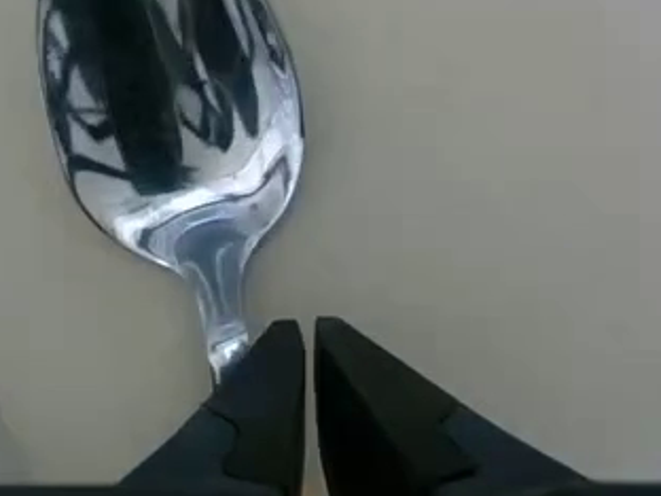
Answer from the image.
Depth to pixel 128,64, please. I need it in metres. 0.113 metres
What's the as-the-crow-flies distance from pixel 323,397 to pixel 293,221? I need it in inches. 1.6 inches
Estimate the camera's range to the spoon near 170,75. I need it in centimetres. 11.4 centimetres
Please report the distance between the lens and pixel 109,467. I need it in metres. 0.120 metres
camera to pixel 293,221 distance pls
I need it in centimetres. 12.4 centimetres
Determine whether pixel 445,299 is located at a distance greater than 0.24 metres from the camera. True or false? false
